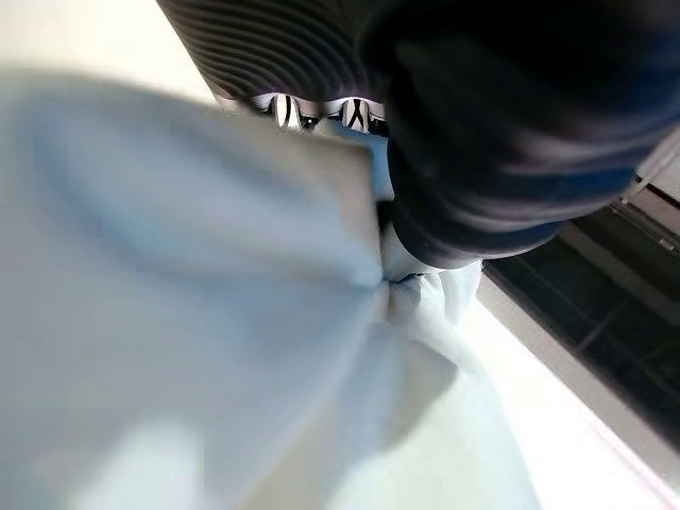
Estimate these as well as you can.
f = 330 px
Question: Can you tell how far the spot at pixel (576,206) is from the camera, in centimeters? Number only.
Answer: 6.6

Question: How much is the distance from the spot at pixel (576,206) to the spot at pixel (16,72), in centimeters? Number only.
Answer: 13.5

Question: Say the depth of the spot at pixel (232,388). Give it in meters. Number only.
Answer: 0.101

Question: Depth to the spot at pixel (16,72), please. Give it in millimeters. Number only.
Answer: 82

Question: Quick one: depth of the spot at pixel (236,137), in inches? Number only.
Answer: 3.6

